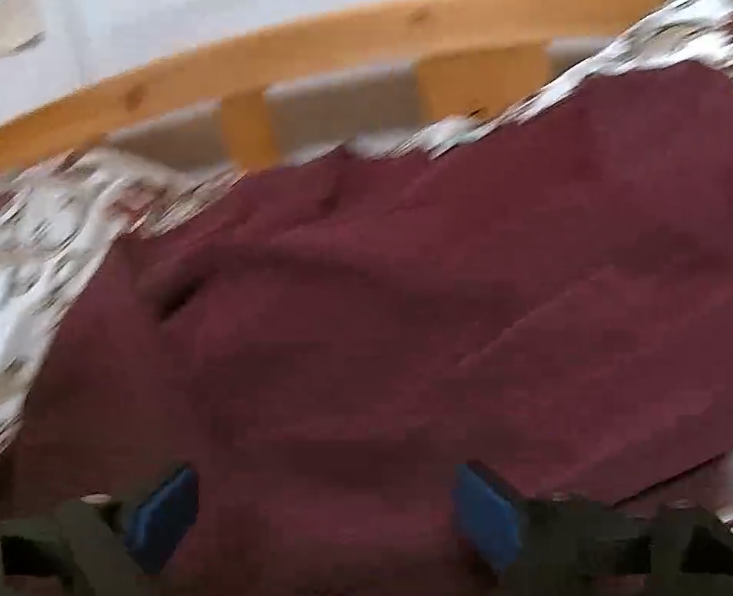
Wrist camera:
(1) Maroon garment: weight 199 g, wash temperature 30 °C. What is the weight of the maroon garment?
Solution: 199 g
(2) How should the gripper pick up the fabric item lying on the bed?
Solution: Pinch a raised fold or an edge gently and lift slowly so it doesn't snag the bedding.
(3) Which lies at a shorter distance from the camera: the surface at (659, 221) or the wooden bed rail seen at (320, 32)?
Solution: surface at (659, 221)
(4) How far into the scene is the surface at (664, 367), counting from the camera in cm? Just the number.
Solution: 19.1
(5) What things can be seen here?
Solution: Maroon garment, patterned bedding, wooden rail, pale wall, gripper tips
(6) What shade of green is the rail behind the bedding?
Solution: The rail isn't green; it is a light orange-brown wood.
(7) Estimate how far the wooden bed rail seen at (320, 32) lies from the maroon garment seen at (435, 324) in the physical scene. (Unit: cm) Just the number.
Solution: 32.5
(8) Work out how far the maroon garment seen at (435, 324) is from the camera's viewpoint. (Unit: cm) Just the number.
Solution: 26.0
